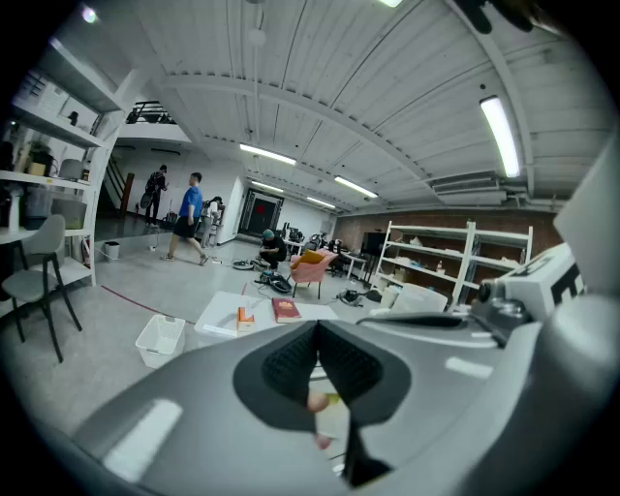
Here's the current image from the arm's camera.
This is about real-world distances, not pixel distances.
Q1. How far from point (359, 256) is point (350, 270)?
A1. 724 mm.

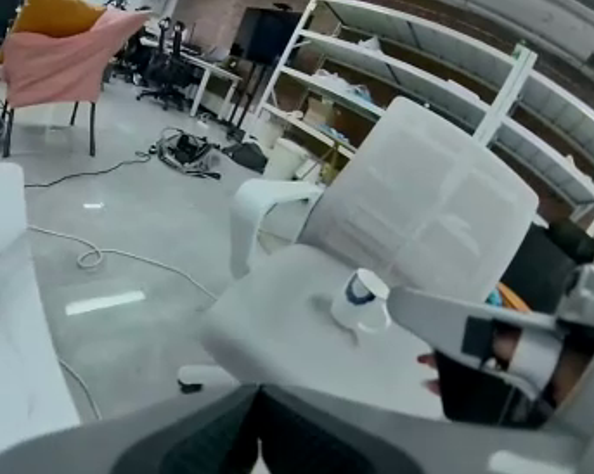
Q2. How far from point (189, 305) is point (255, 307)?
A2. 506 mm.

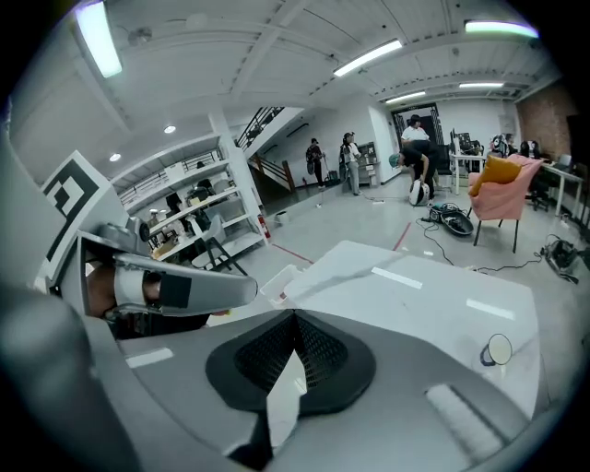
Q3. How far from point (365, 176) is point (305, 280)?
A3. 4424 mm.

